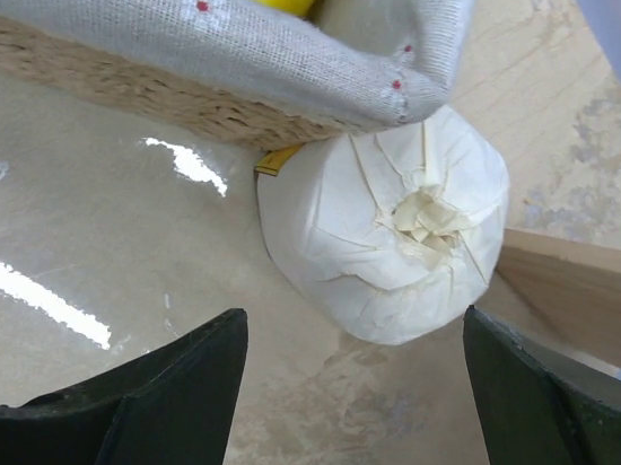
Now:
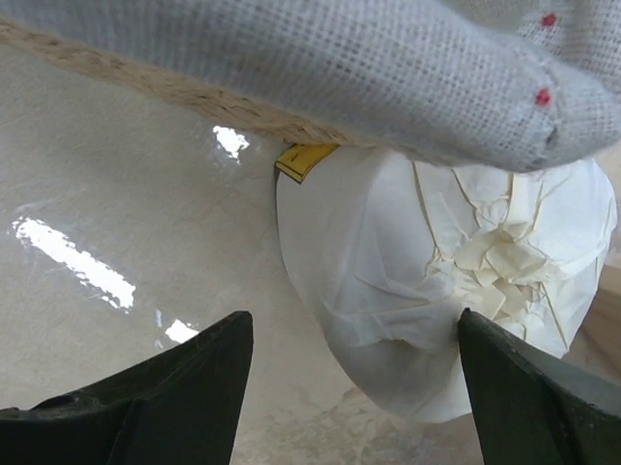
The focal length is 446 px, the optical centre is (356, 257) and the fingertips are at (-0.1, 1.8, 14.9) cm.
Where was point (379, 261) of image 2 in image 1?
[335, 216]
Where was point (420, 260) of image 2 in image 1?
[366, 217]
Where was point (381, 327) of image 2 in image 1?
[340, 265]
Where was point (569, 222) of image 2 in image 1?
[471, 185]
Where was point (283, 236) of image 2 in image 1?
[265, 223]
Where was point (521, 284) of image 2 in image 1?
[444, 235]
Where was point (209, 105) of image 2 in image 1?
[204, 122]
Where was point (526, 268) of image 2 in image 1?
[445, 220]
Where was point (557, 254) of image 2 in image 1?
[464, 207]
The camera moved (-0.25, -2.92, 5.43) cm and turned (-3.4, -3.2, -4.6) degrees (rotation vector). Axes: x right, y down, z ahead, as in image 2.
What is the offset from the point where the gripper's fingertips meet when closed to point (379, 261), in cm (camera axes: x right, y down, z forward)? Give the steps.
Match in image 1: (335, 216)
Lens distortion: small
Without the rotation = (335, 216) rotated by (3.4, 3.2, 4.6) degrees = (364, 189)
Shift in y = 189 − 261 = -72 px
Pixels from centre = 189 − 257 = -68 px
Depth = (focal length × move down − pixels from centre × move ahead) / shift = (446 × (-2.92) − (-68) × 5.43) / (-72) = (-1302.32 − (-369.24)) / (-72) = -933.08 / (-72) = 13.0 cm
Right of the camera = (x − centre x) × depth / focal length = (379 − 356) × 13.0 / 446 = 0.7 cm
Down from the camera = (y − centre y) × depth / focal length = (261 − 257) × 13.0 / 446 = 0.1 cm
From the fingertips = (right, down, depth) − fingertips = (0.7, 0.1, 13.0) − (-0.1, 1.8, 14.9) = (0.8, -1.7, -1.9) cm
Between the fingers? no
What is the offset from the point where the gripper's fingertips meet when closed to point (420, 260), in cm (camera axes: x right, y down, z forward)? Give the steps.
Match in image 1: (366, 217)
Lens distortion: small
Without the rotation = (366, 217) rotated by (3.4, 3.2, 4.6) degrees = (395, 192)
Shift in y = 192 − 260 = -68 px
Pixels from centre = 192 − 257 = -65 px
Depth = (focal length × move down − pixels from centre × move ahead) / shift = (446 × (-2.92) − (-65) × 5.43) / (-68) = (-1302.32 − (-352.95)) / (-68) = -949.37 / (-68) = 14.0 cm
Right of the camera = (x − centre x) × depth / focal length = (420 − 356) × 14.0 / 446 = 2.0 cm
Down from the camera = (y − centre y) × depth / focal length = (260 − 257) × 14.0 / 446 = 0.1 cm
From the fingertips = (right, down, depth) − fingertips = (2.0, 0.1, 14.0) − (-0.1, 1.8, 14.9) = (2.1, -1.7, -0.9) cm
Between the fingers? no
